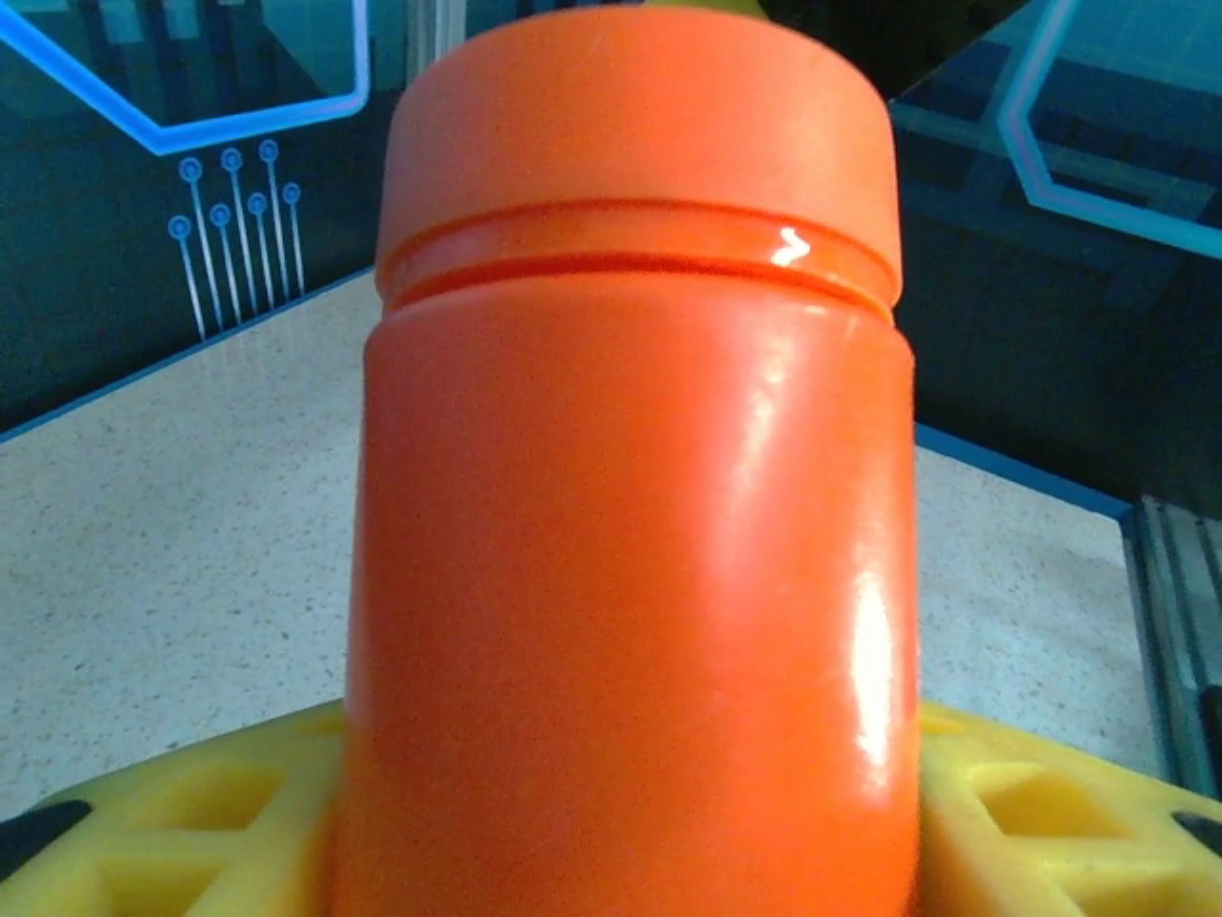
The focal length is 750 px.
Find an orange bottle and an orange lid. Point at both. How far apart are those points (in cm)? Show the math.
Orange bottle: at (634, 658), depth ≈ 5.0 cm
Orange lid: at (697, 109), depth ≈ 5.4 cm
Offset across the image ≈ 3.9 cm
Depth offset = 5.4 − 5.0 = 0.4 cm
Total distance = √(offset across the image² + depth offset²) = √(3.9² + 0.4²) = 3.9 cm
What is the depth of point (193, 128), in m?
0.534
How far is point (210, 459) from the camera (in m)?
0.487
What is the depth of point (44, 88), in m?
0.441
